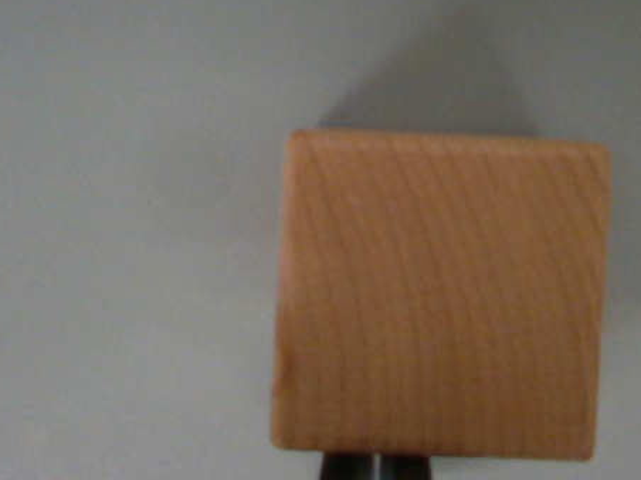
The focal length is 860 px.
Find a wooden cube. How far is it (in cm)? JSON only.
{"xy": [441, 256], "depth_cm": 12.2}
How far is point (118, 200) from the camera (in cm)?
15.7
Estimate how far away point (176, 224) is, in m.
0.157
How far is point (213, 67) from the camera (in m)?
0.156
